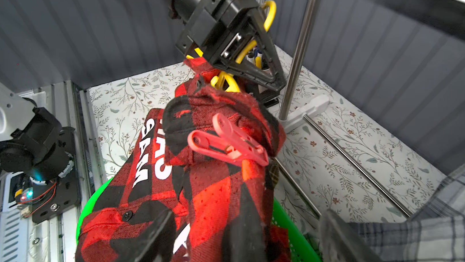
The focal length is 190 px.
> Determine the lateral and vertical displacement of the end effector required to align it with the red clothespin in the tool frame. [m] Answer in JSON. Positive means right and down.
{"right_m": -0.011, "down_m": -0.014}
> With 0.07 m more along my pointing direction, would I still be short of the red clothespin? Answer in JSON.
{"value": false}
